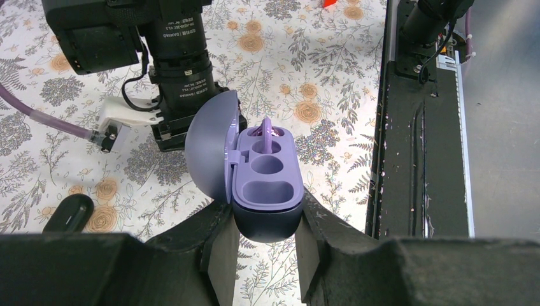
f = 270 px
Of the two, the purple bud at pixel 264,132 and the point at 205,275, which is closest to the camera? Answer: the point at 205,275
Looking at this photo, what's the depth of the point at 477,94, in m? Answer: 0.464 meters
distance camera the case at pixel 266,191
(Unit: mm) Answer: 108 millimeters
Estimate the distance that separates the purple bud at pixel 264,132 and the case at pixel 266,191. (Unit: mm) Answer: 30 millimeters
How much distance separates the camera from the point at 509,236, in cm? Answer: 36.3 centimeters
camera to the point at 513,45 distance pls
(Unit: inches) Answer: 20.4 inches
